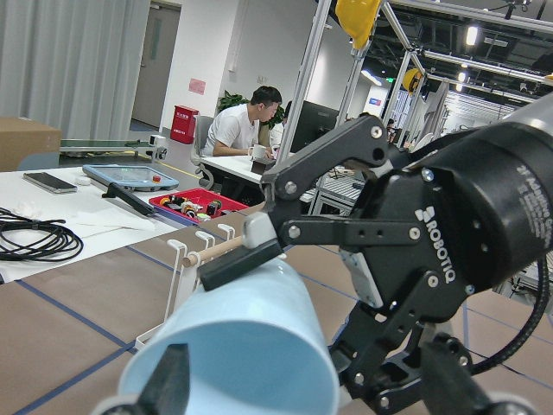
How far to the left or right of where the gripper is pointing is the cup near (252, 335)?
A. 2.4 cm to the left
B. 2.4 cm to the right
A
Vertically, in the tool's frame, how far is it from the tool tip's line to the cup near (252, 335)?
0.1 cm up
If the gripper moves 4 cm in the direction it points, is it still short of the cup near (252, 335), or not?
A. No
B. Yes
A
